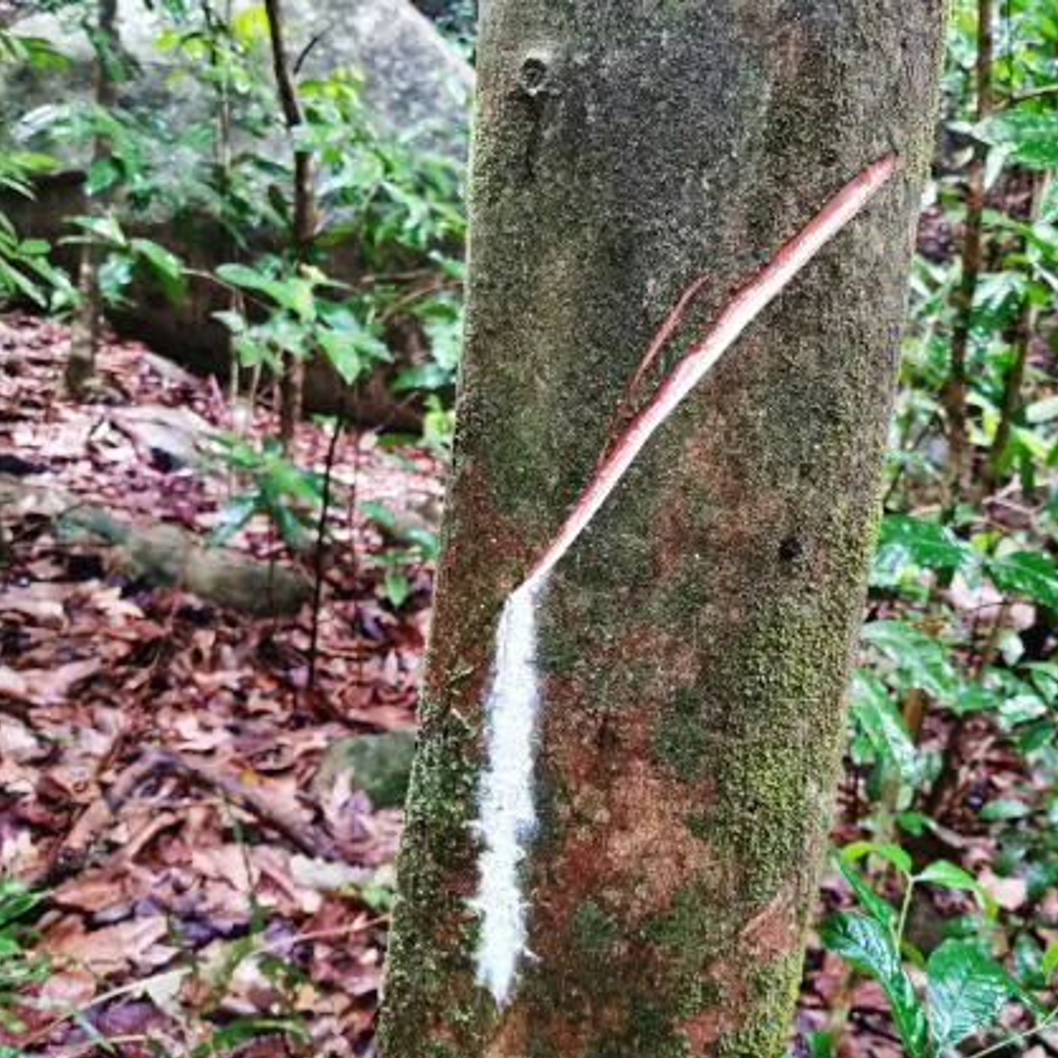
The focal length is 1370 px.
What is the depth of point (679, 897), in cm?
92.9
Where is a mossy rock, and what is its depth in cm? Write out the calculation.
Location: (373, 765)
Edge pixels: (315, 775), (413, 758)
Span in pixels = sqrt((413 - 315)^2 + (775 - 758)^2) = 99 px
Real span ≈ 14.9 cm
Distance = focal length * real span / span in pixels = 1370 * 14.9 / 99 = 206.2 cm
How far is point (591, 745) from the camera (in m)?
0.92
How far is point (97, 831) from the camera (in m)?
1.80
